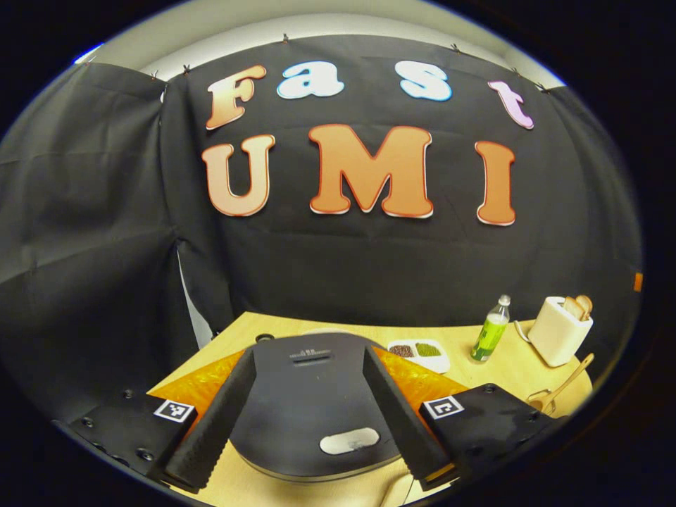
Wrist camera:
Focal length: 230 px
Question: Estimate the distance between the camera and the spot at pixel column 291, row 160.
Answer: about 650 mm

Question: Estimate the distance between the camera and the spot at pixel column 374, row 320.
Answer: about 751 mm

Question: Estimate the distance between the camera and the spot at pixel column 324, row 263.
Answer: about 728 mm

